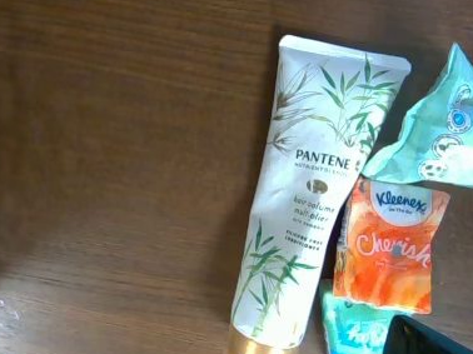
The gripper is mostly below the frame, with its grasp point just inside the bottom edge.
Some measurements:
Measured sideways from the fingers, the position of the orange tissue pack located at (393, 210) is 0.122 m right.
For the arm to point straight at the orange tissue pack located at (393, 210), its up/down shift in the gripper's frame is 0.040 m down.
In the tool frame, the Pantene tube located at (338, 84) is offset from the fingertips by 0.088 m right, 0.028 m up and 0.168 m forward.
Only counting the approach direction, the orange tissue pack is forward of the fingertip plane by 0.140 m.
